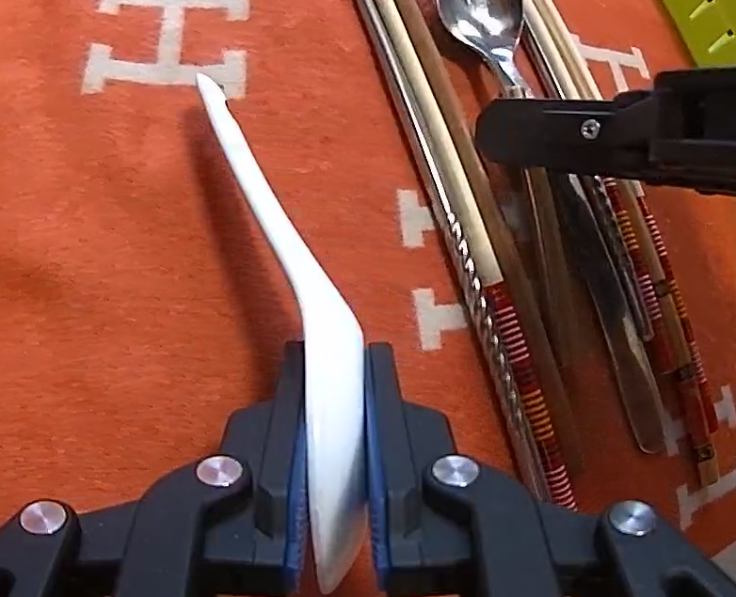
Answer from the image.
- distance from camera to the spot at pixel <161, 18>?
- Approximately 14.7 centimeters.
- How far from the camera would you say the spot at pixel <142, 132> is?
- The spot at pixel <142, 132> sits about 13.9 centimeters away.
- Tell me the distance between the spot at pixel <283, 462> and the spot at pixel <142, 132>.
- About 9.6 centimeters apart.
- If I'm looking through this camera, how far away is the spot at pixel <106, 477>?
- Around 11.8 centimeters.
- How far does the camera sit from the spot at pixel <17, 306>?
- The camera is 11.9 centimeters from the spot at pixel <17, 306>.
- Estimate depth: the spot at pixel <227, 199>.
- Its depth is about 14.3 centimeters.
- How far is the spot at pixel <168, 295> from me, looking through this camera?
- It's about 13.3 centimeters away.
